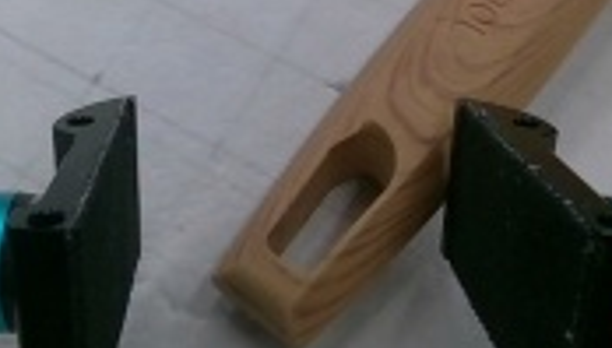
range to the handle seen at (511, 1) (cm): 10.5
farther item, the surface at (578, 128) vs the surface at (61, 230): surface at (578, 128)
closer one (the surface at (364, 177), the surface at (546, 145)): surface at (546, 145)
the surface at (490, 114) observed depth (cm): 9.1
